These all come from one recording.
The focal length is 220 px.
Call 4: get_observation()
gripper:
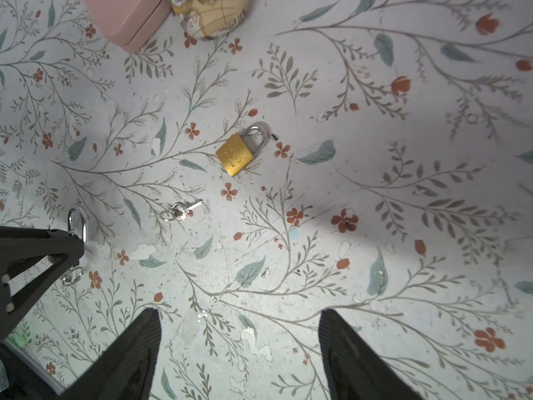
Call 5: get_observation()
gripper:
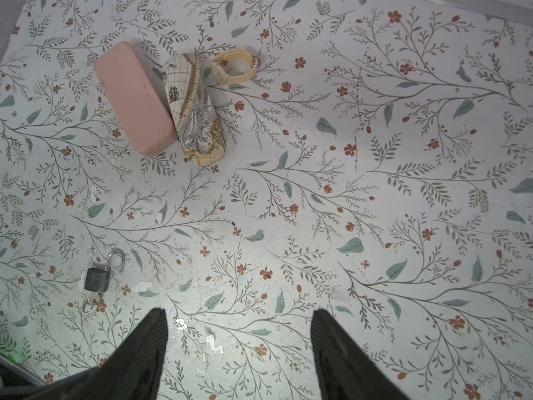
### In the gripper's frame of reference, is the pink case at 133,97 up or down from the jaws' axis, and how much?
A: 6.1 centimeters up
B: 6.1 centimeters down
A

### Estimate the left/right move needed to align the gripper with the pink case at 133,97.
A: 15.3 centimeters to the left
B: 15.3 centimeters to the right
A

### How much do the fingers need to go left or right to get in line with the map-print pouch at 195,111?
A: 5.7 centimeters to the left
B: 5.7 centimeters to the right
A

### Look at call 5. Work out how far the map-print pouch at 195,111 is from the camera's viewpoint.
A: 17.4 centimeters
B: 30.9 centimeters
B

